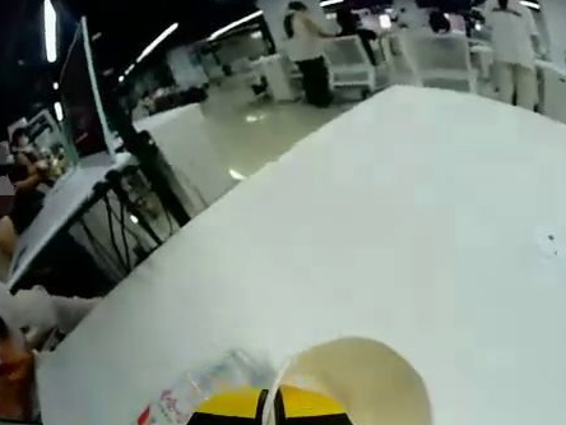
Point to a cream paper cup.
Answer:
(360, 400)

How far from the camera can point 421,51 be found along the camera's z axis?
1.748 metres

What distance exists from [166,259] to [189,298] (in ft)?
0.333

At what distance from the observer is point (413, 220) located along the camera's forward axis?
299 millimetres

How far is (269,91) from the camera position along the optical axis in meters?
3.668

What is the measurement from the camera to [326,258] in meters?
0.289

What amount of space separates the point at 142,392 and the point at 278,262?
21.0 cm

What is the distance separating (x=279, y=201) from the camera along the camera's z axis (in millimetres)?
403

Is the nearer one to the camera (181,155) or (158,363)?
(158,363)

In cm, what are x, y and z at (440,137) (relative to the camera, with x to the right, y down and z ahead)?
(30.6, -15.9, 45.2)

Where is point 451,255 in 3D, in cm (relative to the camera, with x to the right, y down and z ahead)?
(17.9, 3.8, 24.3)

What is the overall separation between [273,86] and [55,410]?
156.42 inches

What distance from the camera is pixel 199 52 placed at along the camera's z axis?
13.508 ft

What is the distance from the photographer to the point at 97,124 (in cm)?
31.0

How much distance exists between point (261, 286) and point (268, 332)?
58mm

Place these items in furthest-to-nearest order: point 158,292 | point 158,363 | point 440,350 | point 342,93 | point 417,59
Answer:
point 342,93 > point 417,59 > point 158,292 > point 158,363 > point 440,350

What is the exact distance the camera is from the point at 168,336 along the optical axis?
0.255 m

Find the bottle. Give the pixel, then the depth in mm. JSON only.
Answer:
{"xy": [181, 393], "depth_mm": 146}

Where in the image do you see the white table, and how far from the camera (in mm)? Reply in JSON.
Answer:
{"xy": [455, 195], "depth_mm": 313}

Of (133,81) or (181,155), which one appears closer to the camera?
(181,155)
